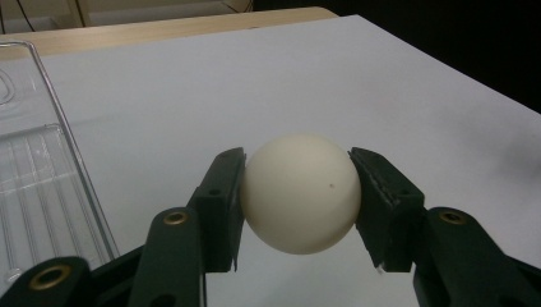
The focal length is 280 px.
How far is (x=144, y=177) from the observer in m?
0.217

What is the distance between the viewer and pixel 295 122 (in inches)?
11.91

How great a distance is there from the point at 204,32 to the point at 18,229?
0.365m

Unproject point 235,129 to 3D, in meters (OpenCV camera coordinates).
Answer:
(-0.035, -0.024, 0.275)

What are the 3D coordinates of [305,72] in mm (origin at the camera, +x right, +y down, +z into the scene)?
(48, -112, 381)

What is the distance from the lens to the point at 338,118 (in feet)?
1.062

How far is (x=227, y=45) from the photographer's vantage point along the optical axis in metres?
0.390

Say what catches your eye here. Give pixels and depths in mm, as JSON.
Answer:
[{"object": "white ball", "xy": [300, 192], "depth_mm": 71}]

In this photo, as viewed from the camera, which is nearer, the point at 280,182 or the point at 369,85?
the point at 280,182

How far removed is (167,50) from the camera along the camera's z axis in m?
0.350

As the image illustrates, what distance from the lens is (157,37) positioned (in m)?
0.403

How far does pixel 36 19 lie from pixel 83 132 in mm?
1291

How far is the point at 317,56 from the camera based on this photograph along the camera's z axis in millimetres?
421

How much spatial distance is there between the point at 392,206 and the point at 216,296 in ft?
0.477

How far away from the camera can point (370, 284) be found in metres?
0.195

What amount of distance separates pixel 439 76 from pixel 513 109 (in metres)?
0.120

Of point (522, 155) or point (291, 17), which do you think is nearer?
point (522, 155)
